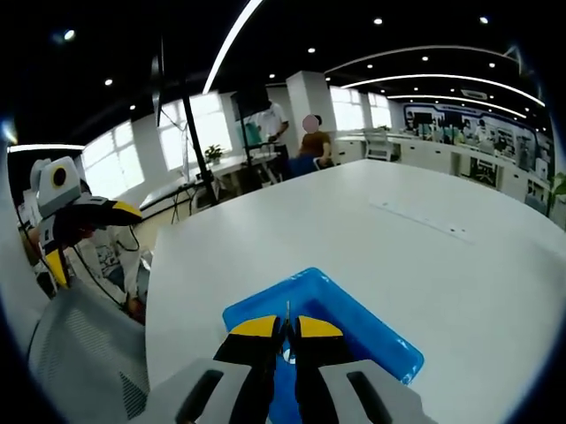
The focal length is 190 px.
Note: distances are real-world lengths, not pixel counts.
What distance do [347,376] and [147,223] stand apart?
4619mm

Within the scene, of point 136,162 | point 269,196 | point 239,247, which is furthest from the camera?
point 136,162

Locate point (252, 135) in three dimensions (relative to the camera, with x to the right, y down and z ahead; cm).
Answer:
(-34.2, -94.4, 175.6)

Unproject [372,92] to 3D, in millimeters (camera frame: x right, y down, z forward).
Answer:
(3049, -4696, 4750)

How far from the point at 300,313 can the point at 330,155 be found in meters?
2.180

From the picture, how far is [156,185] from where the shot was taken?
352.3cm

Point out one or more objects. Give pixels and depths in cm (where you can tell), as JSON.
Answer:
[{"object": "container", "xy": [363, 331], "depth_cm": 15.3}, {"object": "tweezers", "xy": [287, 317]}]

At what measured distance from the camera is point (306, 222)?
441 millimetres

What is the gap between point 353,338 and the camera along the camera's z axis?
167 millimetres

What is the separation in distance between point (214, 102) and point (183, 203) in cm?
259.1

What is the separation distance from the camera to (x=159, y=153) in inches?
130.82

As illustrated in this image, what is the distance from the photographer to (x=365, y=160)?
101.0 centimetres

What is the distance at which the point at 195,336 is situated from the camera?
0.203m

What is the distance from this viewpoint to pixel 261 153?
2447mm

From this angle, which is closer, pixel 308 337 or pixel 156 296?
pixel 308 337

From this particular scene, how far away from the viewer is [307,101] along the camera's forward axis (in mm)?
3464

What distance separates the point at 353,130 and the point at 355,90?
1.495m

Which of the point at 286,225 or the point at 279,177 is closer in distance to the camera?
the point at 286,225
